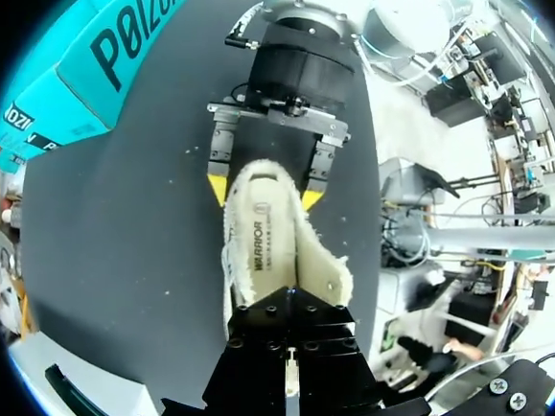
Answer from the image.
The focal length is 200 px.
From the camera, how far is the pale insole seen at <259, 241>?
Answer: 7.9 inches
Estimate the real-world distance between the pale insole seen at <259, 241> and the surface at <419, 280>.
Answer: 39.0 inches
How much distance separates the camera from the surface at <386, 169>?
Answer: 35.0 inches
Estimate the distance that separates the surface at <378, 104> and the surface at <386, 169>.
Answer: 30.7 inches
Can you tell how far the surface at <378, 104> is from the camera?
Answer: 50.8 inches
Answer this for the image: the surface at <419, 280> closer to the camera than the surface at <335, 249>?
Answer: Nope
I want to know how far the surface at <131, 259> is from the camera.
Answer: 7.3 inches
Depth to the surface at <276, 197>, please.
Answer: 8.0 inches
